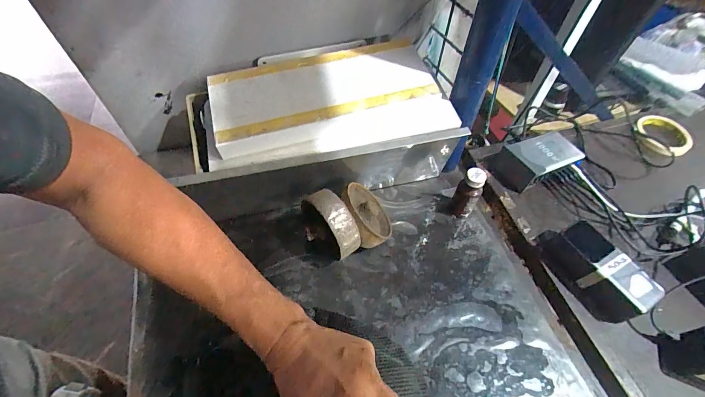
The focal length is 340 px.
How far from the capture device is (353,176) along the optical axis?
1.703 ft

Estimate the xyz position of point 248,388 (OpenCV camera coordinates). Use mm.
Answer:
(-121, 222, 394)

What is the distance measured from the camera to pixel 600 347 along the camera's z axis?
429mm

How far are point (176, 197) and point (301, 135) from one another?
0.555 feet

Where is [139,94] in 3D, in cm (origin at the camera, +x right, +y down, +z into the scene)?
(-31.6, -15.5, 50.2)

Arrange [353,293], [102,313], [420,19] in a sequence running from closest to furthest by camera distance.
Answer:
[353,293] → [420,19] → [102,313]

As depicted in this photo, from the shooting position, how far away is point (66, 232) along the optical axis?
4.753 ft

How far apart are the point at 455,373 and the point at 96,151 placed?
0.450 m

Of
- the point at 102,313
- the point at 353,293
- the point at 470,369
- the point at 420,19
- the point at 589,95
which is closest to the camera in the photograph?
the point at 470,369

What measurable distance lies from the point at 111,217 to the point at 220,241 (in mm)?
94

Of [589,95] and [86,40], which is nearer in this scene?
[86,40]

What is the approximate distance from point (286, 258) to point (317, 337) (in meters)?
0.202

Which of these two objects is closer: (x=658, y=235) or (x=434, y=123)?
(x=434, y=123)

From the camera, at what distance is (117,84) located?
1.571 ft

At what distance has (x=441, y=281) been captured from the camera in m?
0.485

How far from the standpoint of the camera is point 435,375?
1.358 feet

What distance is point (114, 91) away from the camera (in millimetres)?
484

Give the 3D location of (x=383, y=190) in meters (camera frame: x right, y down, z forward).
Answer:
(0.054, -0.014, 0.579)

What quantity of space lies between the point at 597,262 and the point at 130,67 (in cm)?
68.2

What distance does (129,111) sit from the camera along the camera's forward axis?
0.513 metres

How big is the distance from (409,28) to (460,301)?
0.421 m

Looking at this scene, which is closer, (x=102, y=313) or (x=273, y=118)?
(x=273, y=118)

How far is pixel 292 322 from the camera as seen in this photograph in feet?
1.059
